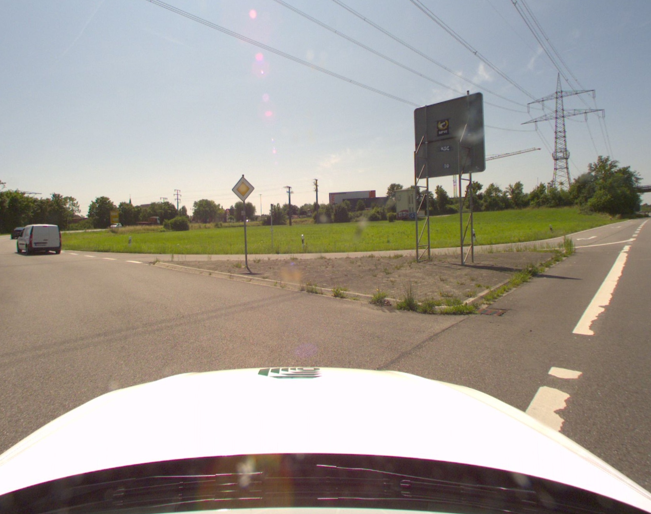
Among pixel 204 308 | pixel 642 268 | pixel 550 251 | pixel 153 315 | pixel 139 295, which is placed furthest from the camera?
pixel 550 251

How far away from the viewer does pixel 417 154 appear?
546 inches

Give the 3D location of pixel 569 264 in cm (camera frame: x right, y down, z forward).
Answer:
(745, 17, 1275)

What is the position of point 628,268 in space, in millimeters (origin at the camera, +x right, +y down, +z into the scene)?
(8222, 236, 11479)

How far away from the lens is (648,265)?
1181cm

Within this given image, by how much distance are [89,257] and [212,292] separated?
1461 cm

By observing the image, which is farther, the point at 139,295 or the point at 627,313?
the point at 139,295

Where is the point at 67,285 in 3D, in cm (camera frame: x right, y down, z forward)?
(-691, 78, 942)

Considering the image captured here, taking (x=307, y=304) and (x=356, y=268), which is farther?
(x=356, y=268)

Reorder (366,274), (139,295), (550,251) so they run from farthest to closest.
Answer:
(550,251), (366,274), (139,295)

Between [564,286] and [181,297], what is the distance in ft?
27.2

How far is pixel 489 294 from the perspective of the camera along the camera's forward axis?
309 inches

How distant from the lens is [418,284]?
351 inches

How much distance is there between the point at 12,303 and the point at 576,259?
54.4 ft

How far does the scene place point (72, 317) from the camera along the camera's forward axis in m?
6.13

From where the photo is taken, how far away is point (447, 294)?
7.69 meters

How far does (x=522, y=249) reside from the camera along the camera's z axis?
16.8m

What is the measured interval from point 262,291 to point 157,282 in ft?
11.3

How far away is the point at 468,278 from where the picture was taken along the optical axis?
31.3 feet

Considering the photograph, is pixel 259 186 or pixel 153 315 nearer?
pixel 153 315

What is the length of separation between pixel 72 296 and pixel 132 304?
1.95 metres

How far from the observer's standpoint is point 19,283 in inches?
390

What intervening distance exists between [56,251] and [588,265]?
25.2 meters
